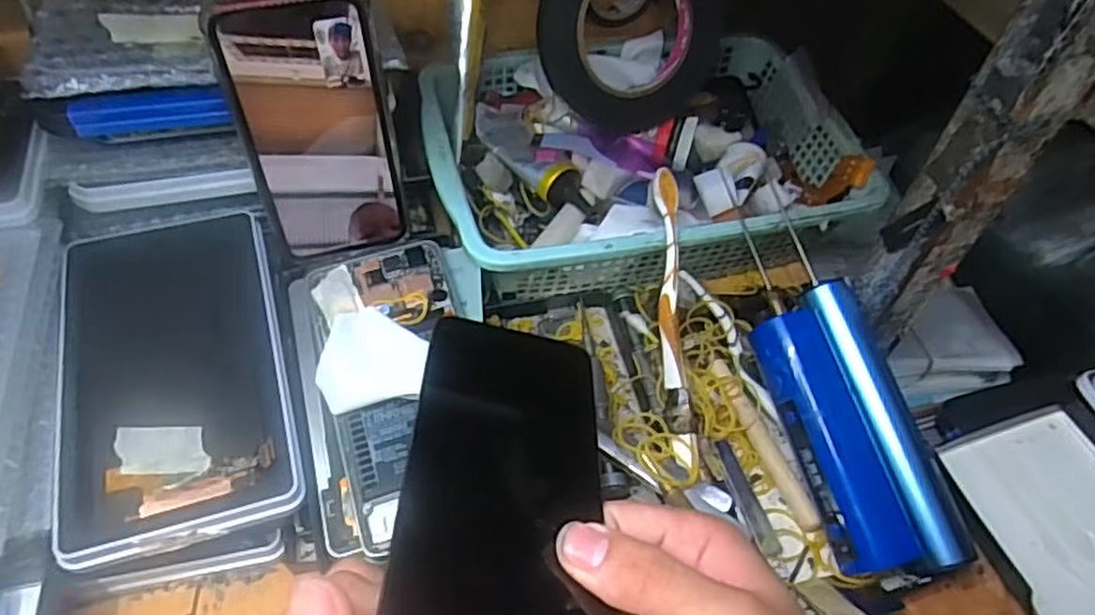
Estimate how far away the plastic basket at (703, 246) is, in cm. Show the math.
Opposite edges: (436, 190), (855, 134)
True size across the line of sight ≈ 28.1 cm
Size in the image = √((855 - 436)² + (190 - 134)²) = 423 px
Focal length ≈ 720 px
Depth = focal length · true size / size in the image = 720 · 28.1 / 423 = 47.8 cm
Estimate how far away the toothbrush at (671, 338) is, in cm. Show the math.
Opposite edges: (660, 168), (683, 467)
True size across the line of sight ≈ 16.3 cm
Size in the image = √((683 - 660)² + (467 - 168)²) = 300 px
Depth = focal length · true size / size in the image = 720 · 16.3 / 300 = 39.1 cm
